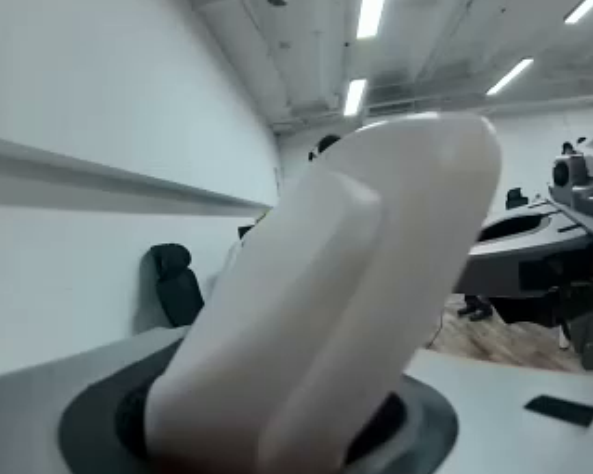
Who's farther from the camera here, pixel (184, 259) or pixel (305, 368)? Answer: Pixel (184, 259) is farther.
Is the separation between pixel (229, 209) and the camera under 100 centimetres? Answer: no
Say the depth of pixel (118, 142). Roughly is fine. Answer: Around 95 centimetres.
